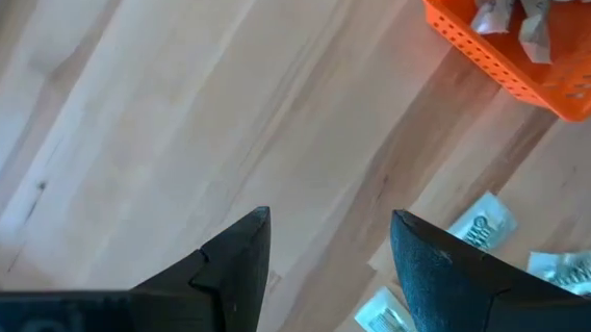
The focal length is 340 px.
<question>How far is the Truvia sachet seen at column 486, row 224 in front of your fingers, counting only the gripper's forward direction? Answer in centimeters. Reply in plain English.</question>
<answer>Along the tool axis, the Truvia sachet seen at column 486, row 224 sits beyond the tool tip by 11.7cm.</answer>
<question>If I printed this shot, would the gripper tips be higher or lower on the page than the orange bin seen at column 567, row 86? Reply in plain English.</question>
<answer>The gripper tips are lower in the shot.</answer>
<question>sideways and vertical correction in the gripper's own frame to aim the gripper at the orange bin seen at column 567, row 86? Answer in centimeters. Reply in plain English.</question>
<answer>To line the gripper up with the orange bin seen at column 567, row 86 in its own frame, it should move 14.9cm to the right and 3.3cm up.</answer>
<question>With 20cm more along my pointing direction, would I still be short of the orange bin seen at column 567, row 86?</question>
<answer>no</answer>
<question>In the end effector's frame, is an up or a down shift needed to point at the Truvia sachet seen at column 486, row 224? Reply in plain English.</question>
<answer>To aim directly at the Truvia sachet seen at column 486, row 224, the end effector must shift, in its own frame, down.</answer>
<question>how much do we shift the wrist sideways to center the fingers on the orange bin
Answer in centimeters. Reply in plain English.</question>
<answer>The arm's lateral step to align the jaws with the orange bin is 14.9cm to the right.</answer>
